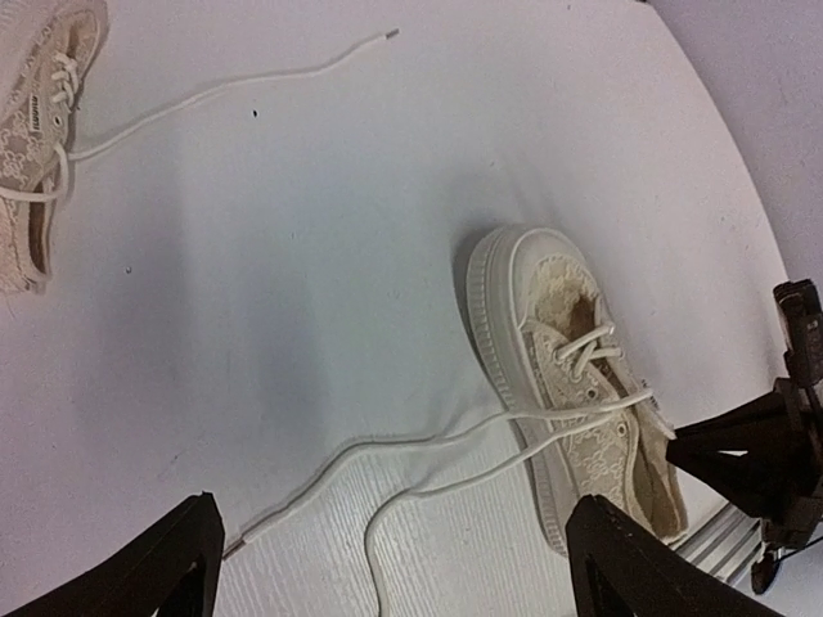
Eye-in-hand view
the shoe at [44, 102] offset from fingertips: 22.1 cm left, then 11.7 cm up, then 16.0 cm forward
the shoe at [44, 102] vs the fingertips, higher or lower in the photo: higher
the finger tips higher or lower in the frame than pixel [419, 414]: lower
